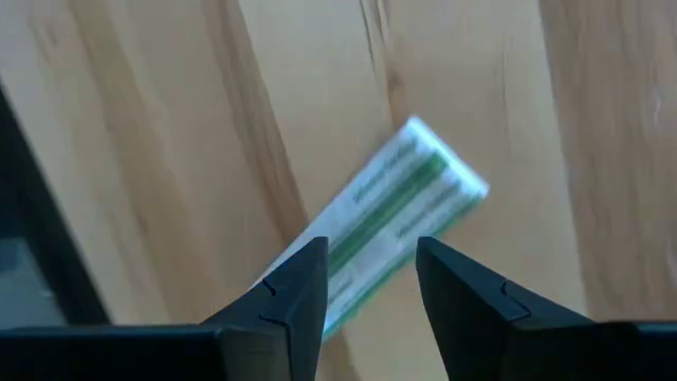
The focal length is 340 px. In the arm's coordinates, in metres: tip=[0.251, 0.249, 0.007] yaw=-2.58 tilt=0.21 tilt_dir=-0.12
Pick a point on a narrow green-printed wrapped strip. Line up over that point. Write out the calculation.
Narrow green-printed wrapped strip: at (397, 212)
Going straight down, the gripper lands at: (381, 235)
Gap right in the image ~ 0.005 m
Gap up in the image ~ 0.008 m
Image right, in the arm's axes = (cos(yaw), sin(yaw)) = (cos(-2.58), sin(-2.58)) = (-0.846, -0.533)
Image up, in the arm's axes = (-sin(yaw), cos(yaw)) = (0.533, -0.846)
Move = gap right * image right + gap up * image up = 0.005 * (-0.846, -0.533) + 0.008 * (0.533, -0.846) = (0.000, -0.009) m
Target = tip + move = (0.251, 0.249) + (0.000, -0.009) = (0.251, 0.240) m
Distance to move = sqrt(0.000**2 + (-0.009)**2) = 0.009 m
Lined up to begin with (within 0.02 m)? 0.009 < 0.02, so yes
